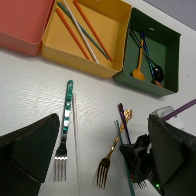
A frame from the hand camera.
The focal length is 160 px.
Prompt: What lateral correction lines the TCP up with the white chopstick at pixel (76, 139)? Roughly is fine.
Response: 3 in left

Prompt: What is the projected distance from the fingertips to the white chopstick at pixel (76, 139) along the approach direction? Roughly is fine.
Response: 3 in

